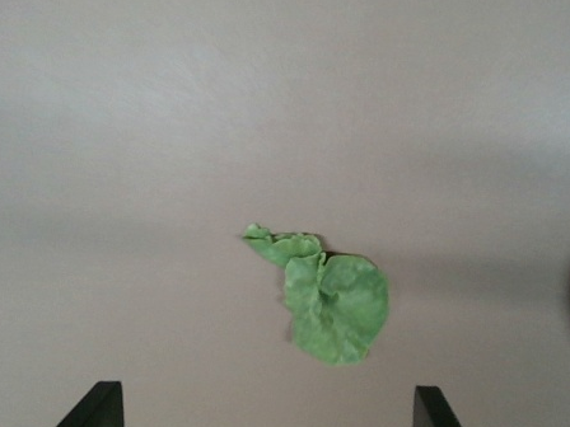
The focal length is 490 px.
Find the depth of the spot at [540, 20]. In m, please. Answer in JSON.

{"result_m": 0.377}

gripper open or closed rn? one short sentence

The gripper is open, with its two fingers spread wide apart.

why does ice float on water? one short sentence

Ice floats because it is less dense than liquid water.

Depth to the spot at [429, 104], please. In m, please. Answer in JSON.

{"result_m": 0.397}

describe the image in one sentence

A small green leaf that looks like lettuce lies on a plain greyish-beige surface, with two dark gripper fingertips at the bottom edge.

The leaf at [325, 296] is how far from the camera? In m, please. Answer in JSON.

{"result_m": 0.422}

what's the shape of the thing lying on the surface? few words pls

Rounded and ruffled, with a narrower end

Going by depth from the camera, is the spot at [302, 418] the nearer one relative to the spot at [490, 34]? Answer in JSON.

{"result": false}

